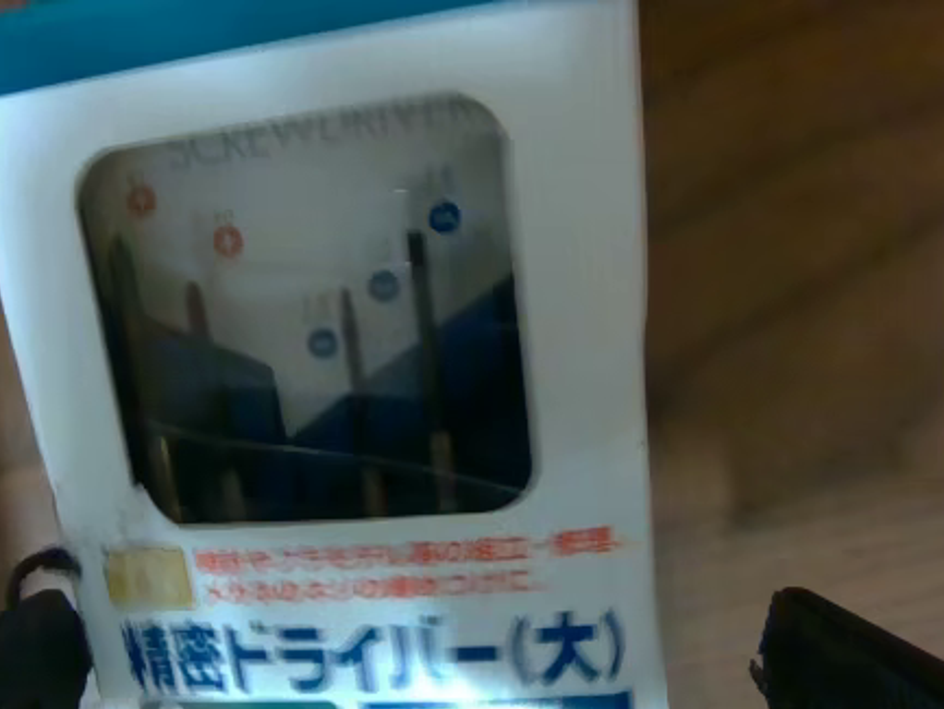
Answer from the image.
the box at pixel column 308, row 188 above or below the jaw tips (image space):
above
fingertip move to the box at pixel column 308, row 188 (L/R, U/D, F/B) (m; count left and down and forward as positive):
0.012, -0.059, 0.007
